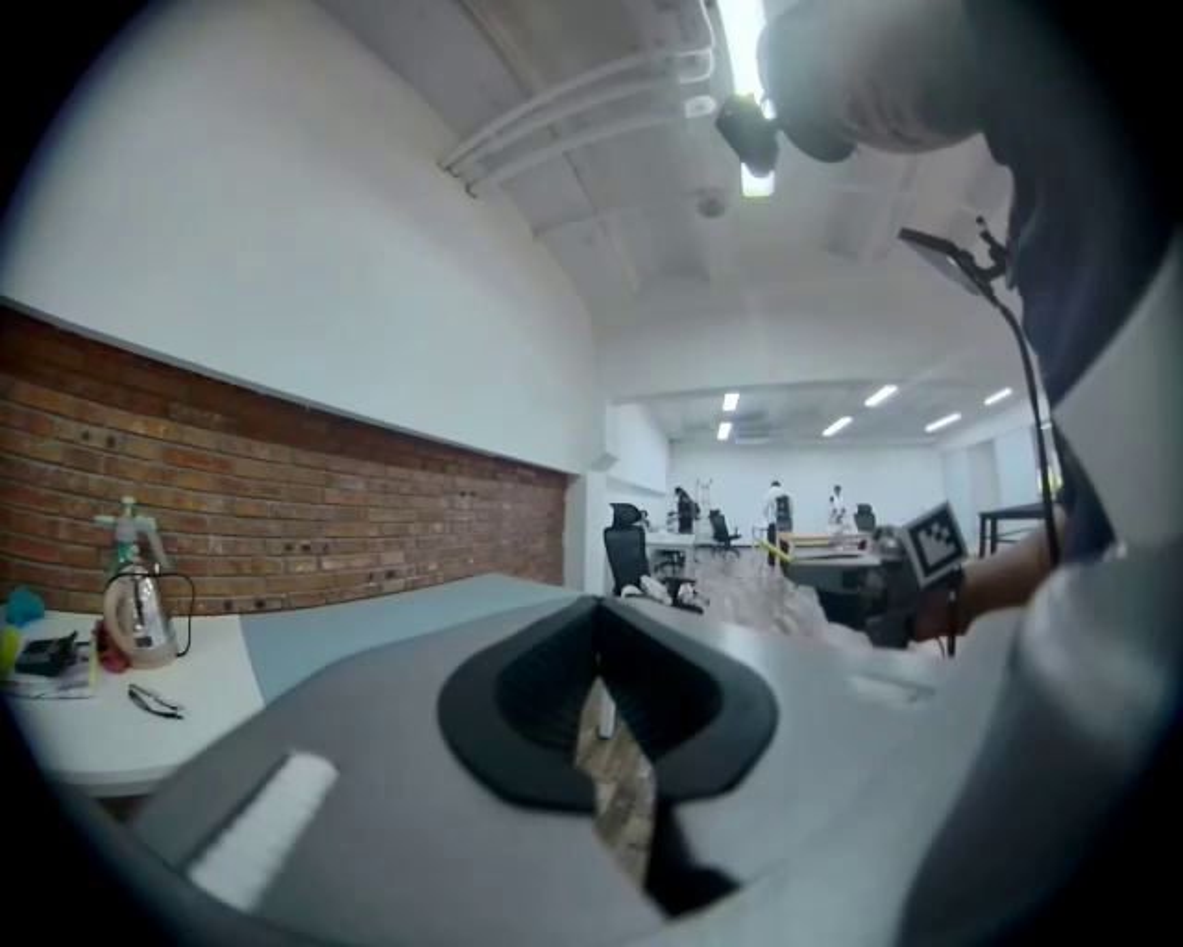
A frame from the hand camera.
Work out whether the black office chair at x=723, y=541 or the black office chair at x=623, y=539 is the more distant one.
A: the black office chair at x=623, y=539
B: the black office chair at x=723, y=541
B
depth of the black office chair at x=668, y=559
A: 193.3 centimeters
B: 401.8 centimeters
B
